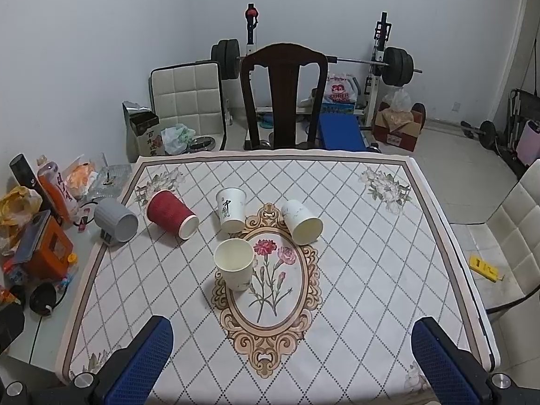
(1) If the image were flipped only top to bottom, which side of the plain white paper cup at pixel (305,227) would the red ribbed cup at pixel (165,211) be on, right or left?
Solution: Left
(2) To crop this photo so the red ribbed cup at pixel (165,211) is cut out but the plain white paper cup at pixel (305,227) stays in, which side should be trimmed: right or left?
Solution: Left
